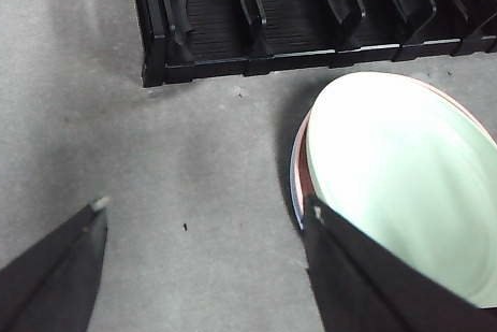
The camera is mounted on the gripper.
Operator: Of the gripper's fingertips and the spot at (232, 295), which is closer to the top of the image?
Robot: The gripper's fingertips
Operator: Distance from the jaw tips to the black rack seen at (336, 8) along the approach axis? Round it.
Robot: 33 cm
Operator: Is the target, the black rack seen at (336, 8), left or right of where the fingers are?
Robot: Right
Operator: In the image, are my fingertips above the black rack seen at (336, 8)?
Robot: No
